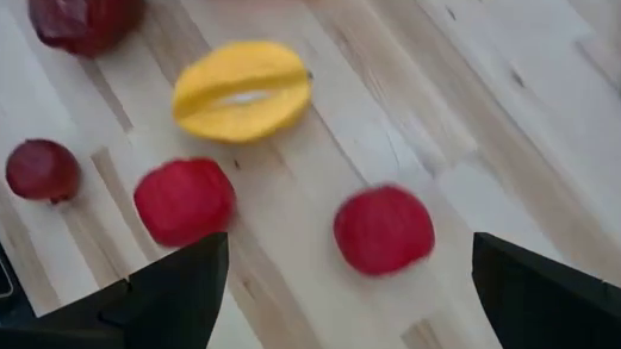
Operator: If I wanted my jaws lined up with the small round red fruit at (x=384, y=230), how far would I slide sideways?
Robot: My estimate is 3.2 cm to the right.
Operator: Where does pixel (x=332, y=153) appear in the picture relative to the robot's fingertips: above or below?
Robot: Pixel (x=332, y=153) appears above the robot's fingertips in the picture.
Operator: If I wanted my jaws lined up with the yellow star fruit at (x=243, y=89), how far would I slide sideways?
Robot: My estimate is 6.0 cm to the left.
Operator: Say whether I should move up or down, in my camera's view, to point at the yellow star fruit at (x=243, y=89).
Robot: Needs to go up.
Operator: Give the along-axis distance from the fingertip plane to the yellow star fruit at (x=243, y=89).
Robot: The yellow star fruit at (x=243, y=89) is 17.8 cm ahead.
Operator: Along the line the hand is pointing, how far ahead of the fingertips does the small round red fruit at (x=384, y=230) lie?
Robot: 11.5 cm ahead.
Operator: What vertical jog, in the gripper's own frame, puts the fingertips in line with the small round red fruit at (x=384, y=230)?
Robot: The gripper's vertical error to the small round red fruit at (x=384, y=230), expressed in its own frame, is 5.6 cm down.
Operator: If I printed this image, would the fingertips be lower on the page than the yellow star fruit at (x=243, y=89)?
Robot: Yes.
